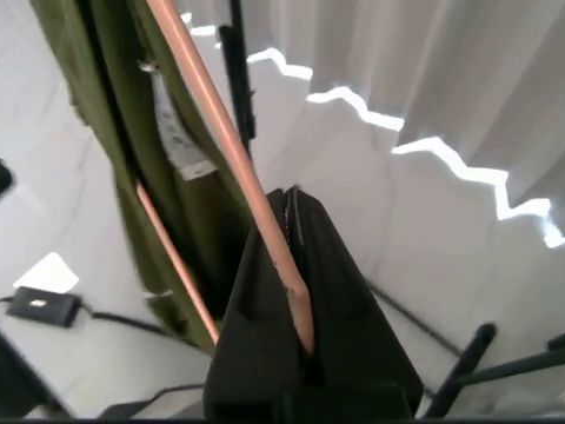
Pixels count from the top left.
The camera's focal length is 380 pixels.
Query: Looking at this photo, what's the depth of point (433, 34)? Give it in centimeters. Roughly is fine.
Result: 112 centimeters.
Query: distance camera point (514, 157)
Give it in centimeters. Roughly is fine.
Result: 123 centimeters.
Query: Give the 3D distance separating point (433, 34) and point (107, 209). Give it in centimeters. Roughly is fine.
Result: 122 centimeters.
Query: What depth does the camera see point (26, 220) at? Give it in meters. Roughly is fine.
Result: 1.35 meters.
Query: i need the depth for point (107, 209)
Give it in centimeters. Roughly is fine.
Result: 137 centimeters.
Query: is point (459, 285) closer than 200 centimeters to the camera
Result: Yes.
